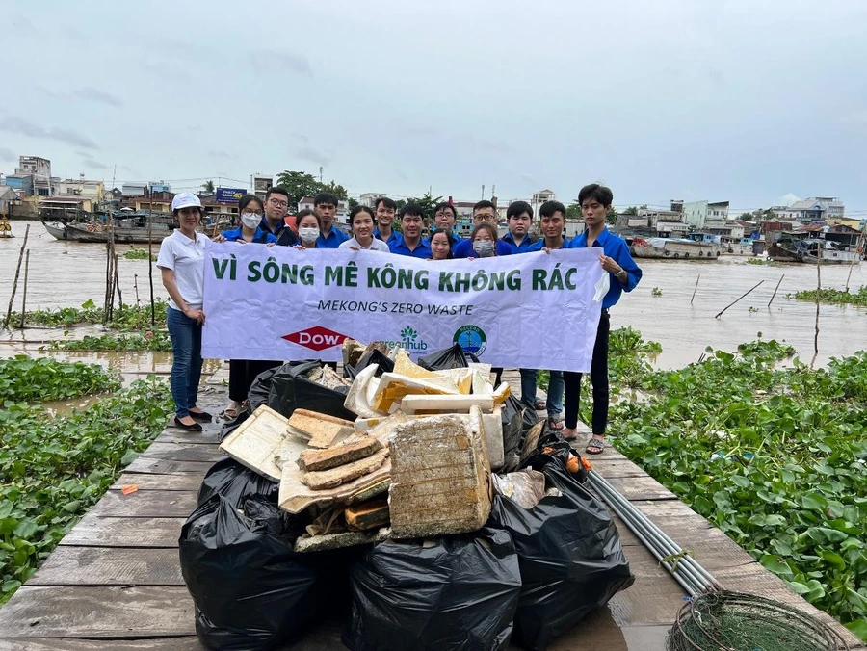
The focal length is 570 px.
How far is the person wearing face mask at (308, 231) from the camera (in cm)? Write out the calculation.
Edge pixels: (308, 209), (308, 248)
True size: about 33.8 cm
Size in pixels = 248 - 209 = 39 px
Distance from the camera = focal length * true size / size in pixels = 570 * 33.8 / 39 = 494.0 cm
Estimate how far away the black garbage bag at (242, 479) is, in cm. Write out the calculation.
Edge pixels: (198, 491), (278, 491)
True size: about 34.3 cm
Size in pixels = 278 - 198 = 80 px
Distance from the camera = focal length * true size / size in pixels = 570 * 34.3 / 80 = 244.4 cm
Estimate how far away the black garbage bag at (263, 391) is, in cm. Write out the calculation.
Edge pixels: (282, 364), (249, 410)
True size: about 36.9 cm
Size in pixels = sqrt((282 - 249)^2 + (410 - 364)^2) = 57 px
Distance from the camera = focal length * true size / size in pixels = 570 * 36.9 / 57 = 369.0 cm
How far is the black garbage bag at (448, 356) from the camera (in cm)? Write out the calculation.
Edge pixels: (417, 360), (479, 362)
True size: about 40.1 cm
Size in pixels = sqrt((479 - 417)^2 + (362 - 360)^2) = 62 px
Distance from the camera = focal length * true size / size in pixels = 570 * 40.1 / 62 = 368.7 cm
